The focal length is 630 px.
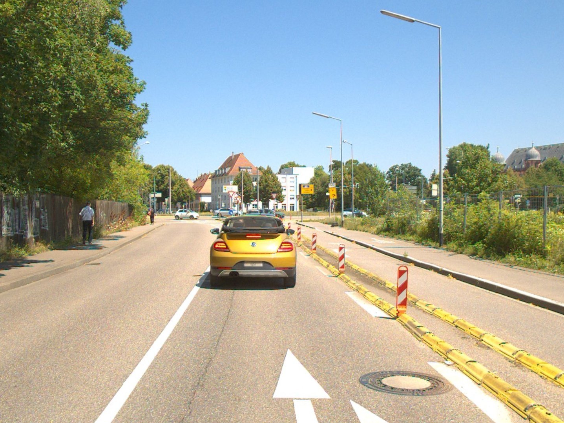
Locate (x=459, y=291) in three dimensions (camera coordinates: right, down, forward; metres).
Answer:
(3.69, 1.59, 13.30)

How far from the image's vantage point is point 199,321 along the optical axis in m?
9.14

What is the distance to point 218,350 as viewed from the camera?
7194mm

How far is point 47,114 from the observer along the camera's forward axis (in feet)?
47.2

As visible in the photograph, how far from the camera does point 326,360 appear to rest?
22.6 ft

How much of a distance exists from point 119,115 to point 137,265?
6649 millimetres

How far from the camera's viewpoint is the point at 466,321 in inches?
354

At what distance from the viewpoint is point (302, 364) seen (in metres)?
6.57

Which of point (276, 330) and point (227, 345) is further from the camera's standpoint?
point (276, 330)

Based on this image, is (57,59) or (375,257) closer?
(57,59)

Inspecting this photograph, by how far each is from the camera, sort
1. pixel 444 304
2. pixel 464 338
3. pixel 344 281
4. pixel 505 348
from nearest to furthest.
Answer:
1. pixel 505 348
2. pixel 464 338
3. pixel 444 304
4. pixel 344 281

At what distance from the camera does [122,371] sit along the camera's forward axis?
6.35m

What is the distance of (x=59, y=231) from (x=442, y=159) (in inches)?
634

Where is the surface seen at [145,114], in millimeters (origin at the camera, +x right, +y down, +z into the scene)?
(-5051, -3422, 23319)

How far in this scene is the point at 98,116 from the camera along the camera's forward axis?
901 inches

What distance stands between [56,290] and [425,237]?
18.7 meters

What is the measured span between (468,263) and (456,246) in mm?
5140

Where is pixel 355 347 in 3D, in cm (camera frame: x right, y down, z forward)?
(86, 153, 748)

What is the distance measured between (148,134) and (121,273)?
8.89 meters

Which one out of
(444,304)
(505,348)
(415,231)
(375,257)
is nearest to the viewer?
(505,348)

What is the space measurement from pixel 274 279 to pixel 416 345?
4.83 metres

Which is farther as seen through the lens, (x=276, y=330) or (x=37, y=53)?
(x=37, y=53)

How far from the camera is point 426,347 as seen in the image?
299 inches
